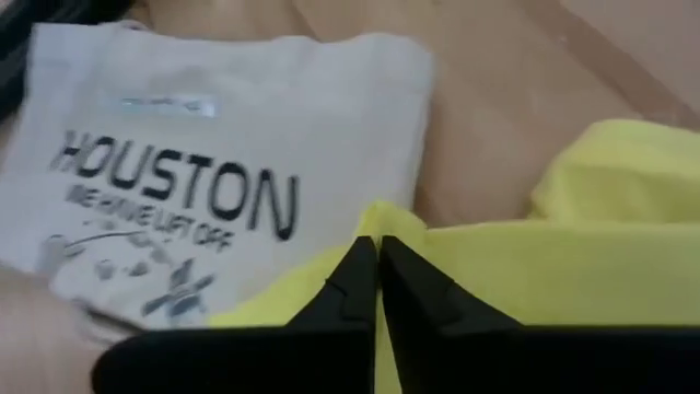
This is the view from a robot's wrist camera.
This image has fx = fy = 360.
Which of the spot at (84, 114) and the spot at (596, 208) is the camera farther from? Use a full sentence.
Ranking the spot at (84, 114) and the spot at (596, 208) by depth, the farther comes out as the spot at (84, 114).
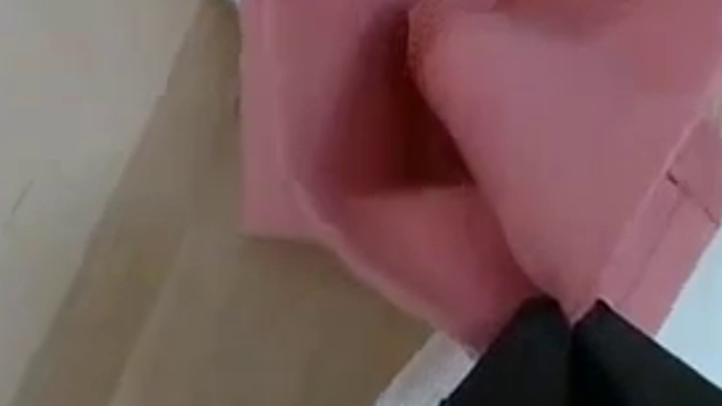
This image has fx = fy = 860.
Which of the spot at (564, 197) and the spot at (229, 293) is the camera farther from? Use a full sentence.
Ranking the spot at (564, 197) and the spot at (229, 293) by depth, the farther comes out as the spot at (229, 293).
